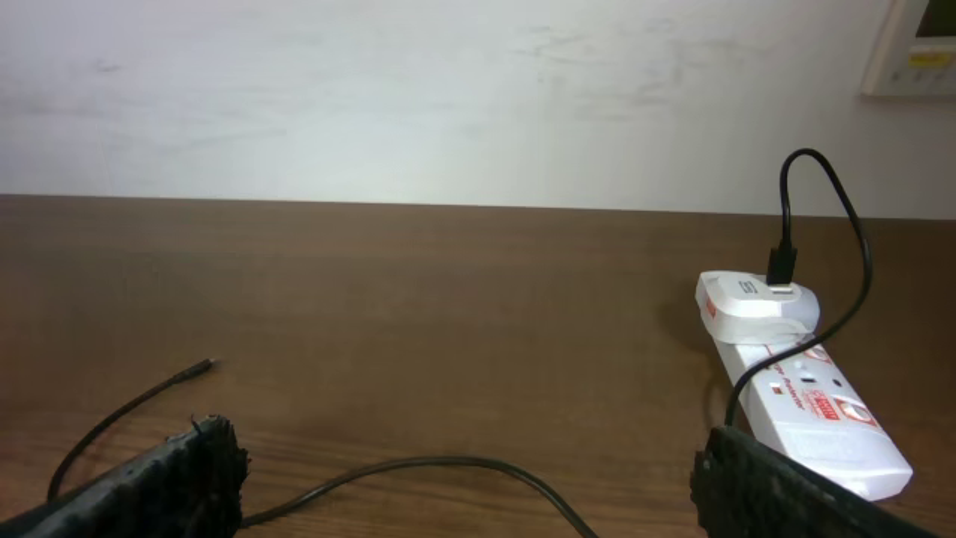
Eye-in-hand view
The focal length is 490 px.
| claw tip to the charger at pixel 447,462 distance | 21.5 centimeters |
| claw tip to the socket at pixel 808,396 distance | 28.9 centimeters |
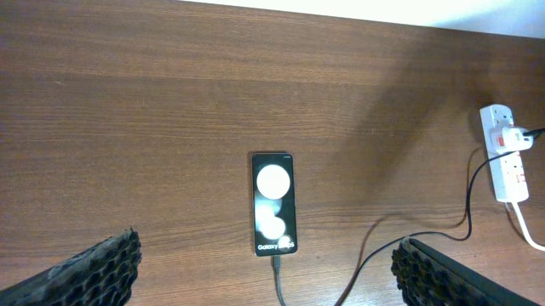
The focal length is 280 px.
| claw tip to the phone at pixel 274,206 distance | 36.4 centimeters |
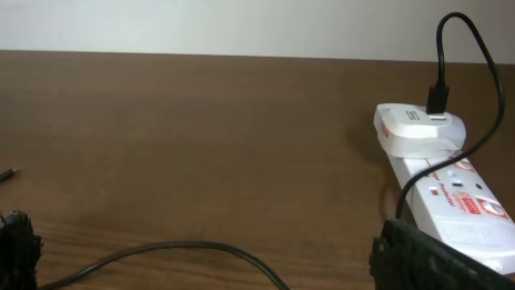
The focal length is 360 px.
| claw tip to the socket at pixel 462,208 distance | 27.9 centimeters |
